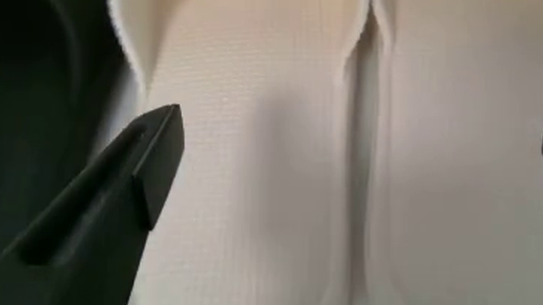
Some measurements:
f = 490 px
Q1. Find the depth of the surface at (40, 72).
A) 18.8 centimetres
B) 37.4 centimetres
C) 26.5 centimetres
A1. C) 26.5 centimetres

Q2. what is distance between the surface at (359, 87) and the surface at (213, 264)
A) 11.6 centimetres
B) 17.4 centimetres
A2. A) 11.6 centimetres

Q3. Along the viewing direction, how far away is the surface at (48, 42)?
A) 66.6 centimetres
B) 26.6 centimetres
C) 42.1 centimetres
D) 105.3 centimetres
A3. B) 26.6 centimetres

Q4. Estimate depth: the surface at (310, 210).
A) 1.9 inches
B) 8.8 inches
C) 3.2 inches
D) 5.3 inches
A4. B) 8.8 inches

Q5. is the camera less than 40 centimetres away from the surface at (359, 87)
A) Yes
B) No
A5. A) Yes

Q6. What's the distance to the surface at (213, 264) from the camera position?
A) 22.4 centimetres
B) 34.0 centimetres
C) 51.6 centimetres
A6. A) 22.4 centimetres

